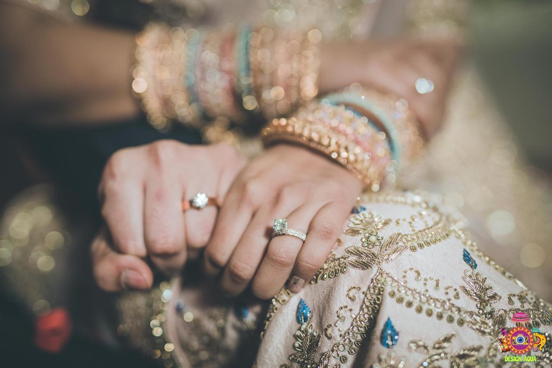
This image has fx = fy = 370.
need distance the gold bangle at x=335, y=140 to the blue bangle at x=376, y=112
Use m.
About 0.054 metres.

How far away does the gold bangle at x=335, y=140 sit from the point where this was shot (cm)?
About 18.1 centimetres.

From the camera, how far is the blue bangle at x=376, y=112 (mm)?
About 220 millimetres.

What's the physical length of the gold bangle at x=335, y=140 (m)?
About 0.066 metres.

